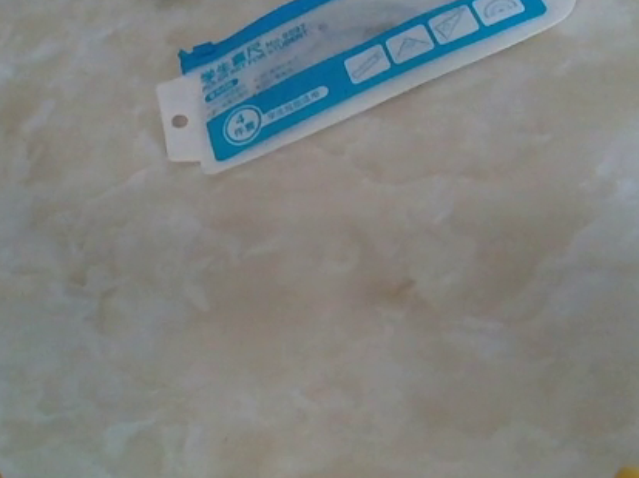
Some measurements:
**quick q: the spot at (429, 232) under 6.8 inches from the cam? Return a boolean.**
false

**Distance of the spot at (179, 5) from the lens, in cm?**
The depth is 35.6 centimetres.

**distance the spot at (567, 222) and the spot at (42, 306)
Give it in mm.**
Roughly 233 millimetres.

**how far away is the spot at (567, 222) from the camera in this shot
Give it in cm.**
Approximately 21.8 centimetres.

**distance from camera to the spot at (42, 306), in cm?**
Maybe 28.5 centimetres.

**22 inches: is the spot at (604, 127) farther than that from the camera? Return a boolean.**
false

